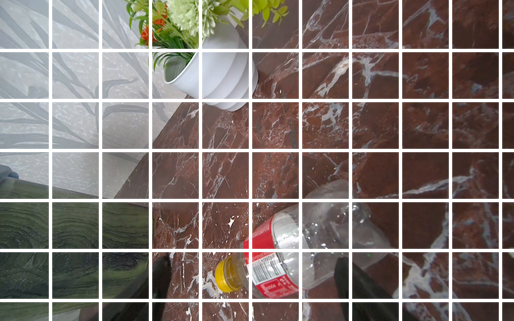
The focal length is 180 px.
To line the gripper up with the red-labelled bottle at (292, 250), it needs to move 0.032 meters to the right.
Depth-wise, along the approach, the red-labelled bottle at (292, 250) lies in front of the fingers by 0.029 meters.
